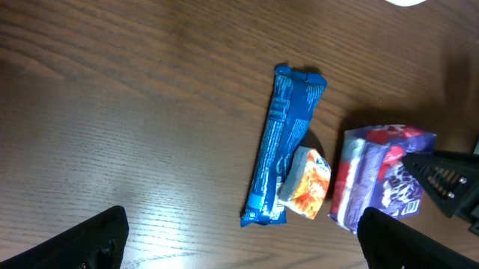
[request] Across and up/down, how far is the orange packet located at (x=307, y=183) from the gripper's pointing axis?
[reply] right 0.075 meters, then down 0.097 meters
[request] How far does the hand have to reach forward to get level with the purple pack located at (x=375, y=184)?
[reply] ~0.160 meters
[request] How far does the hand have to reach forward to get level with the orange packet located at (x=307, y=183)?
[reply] ~0.152 meters
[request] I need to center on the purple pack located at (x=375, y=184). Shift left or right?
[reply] right
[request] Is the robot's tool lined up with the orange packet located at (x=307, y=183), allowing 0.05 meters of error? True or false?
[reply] false
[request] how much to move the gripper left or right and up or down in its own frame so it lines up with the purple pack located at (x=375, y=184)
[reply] right 0.158 meters, then down 0.105 meters
